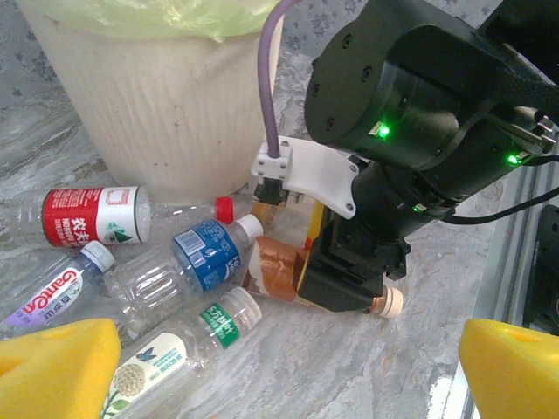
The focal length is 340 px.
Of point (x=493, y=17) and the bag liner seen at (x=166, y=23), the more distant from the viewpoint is the bag liner seen at (x=166, y=23).
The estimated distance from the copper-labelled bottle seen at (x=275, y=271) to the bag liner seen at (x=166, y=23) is twenty-two centimetres.
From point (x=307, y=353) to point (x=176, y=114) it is twenty-six centimetres.
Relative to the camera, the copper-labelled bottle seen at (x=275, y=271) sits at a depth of thirty-three centimetres.
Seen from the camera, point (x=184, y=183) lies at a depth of forty centimetres.
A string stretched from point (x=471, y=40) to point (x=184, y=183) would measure thirty-two centimetres.
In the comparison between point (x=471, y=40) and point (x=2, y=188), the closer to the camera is point (x=471, y=40).
